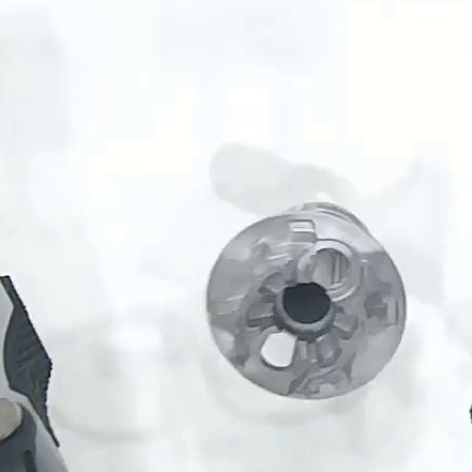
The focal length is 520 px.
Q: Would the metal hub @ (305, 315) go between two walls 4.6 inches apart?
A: yes
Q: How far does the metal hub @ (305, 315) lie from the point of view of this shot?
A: 0.156 meters
